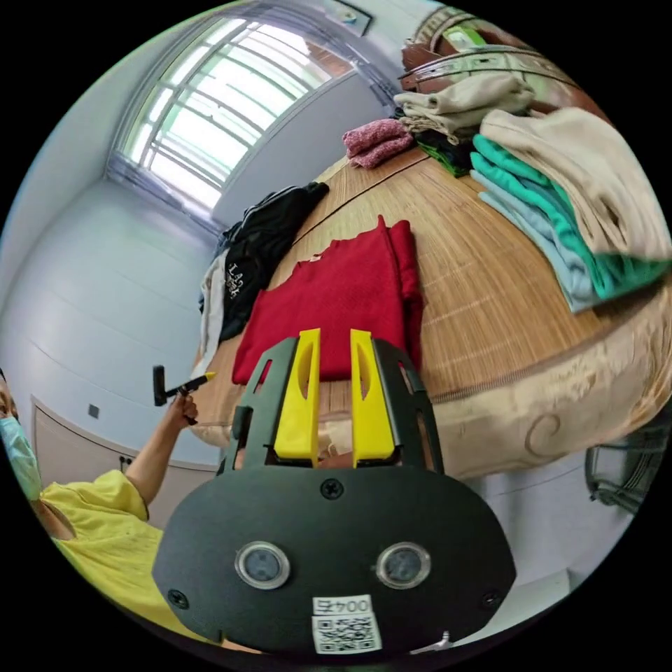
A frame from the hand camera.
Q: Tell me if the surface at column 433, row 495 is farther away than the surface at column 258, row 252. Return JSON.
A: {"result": false}
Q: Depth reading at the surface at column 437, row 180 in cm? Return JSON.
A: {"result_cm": 38.8}
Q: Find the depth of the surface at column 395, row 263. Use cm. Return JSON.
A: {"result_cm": 32.4}
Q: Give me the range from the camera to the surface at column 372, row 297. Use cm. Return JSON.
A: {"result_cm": 33.5}
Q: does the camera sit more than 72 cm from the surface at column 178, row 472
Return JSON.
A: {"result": true}
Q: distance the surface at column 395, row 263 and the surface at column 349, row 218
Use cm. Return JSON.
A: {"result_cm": 39.1}
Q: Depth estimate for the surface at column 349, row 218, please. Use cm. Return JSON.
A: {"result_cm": 59.2}
